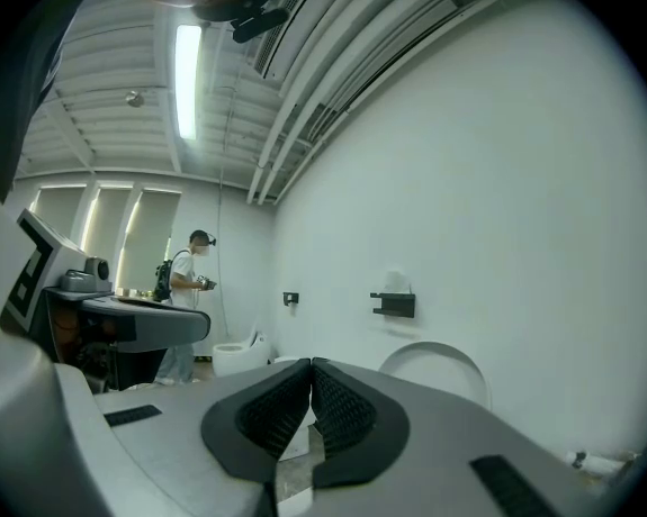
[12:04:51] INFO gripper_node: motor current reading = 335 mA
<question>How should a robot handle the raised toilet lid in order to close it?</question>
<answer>Hold its edge and lower it gently.</answer>
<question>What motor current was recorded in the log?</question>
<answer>335 mA</answer>
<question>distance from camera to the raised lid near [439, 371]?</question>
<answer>I'd say 1.2 feet.</answer>
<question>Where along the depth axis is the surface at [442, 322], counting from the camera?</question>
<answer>It's about 1.8 feet away.</answer>
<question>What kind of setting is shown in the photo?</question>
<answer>It is an indoor room with white walls and exposed pipes along the ceiling.</answer>
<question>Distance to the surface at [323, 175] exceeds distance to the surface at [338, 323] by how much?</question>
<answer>Close to 1.8 feet.</answer>
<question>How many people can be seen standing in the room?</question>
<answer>There is one person.</answer>
